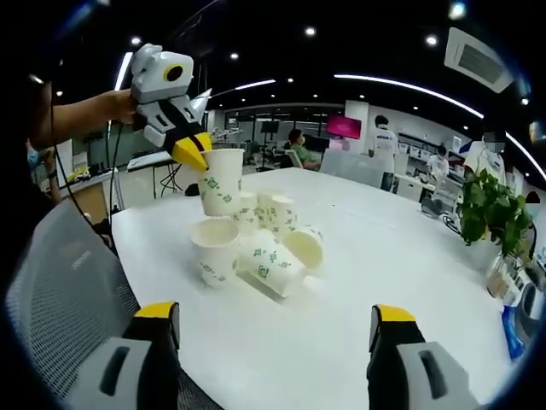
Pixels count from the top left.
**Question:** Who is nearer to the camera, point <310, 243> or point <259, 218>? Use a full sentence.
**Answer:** Of point <310, 243> and point <259, 218>, the lower depth value goes to point <310, 243>.

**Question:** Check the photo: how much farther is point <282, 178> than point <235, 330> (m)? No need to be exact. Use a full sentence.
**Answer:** Compared with point <235, 330>, point <282, 178> is farther from the lens by 0.76 m.

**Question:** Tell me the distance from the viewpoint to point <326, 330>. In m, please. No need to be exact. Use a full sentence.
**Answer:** Looking through the camera, point <326, 330> is about 0.19 m away.

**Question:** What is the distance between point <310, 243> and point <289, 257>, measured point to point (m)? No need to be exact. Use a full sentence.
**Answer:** Point <310, 243> and point <289, 257> sit about 0.05 m from each other.

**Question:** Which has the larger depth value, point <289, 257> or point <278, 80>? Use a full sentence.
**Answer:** Depth comparison of point <289, 257> and point <278, 80>: the farther is point <278, 80>.

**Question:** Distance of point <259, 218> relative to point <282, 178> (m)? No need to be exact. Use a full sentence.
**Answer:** A string stretched from point <282, 178> to point <259, 218> would measure 0.60 m.

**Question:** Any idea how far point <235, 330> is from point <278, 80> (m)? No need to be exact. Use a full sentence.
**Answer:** Measured in 3D, the distance from point <235, 330> to point <278, 80> is 4.98 m.

